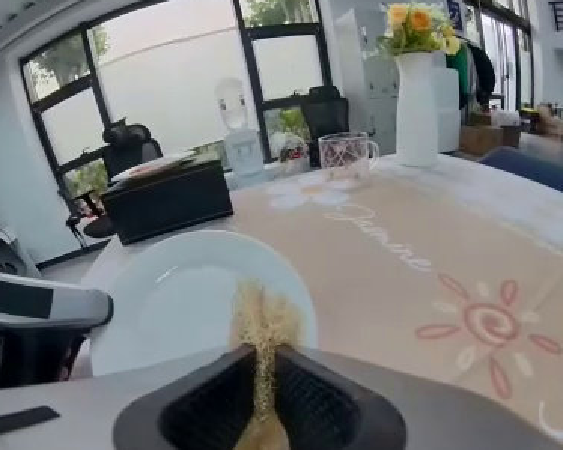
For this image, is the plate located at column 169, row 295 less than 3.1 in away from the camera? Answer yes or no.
No.
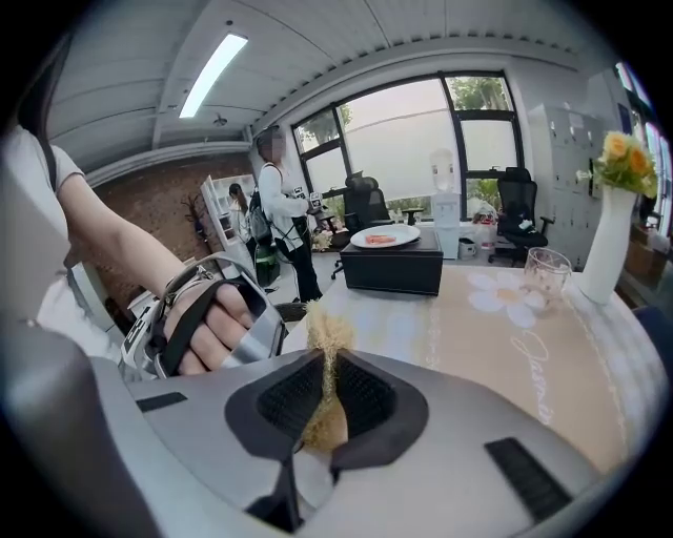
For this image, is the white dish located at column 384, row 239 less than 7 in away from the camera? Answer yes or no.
No.
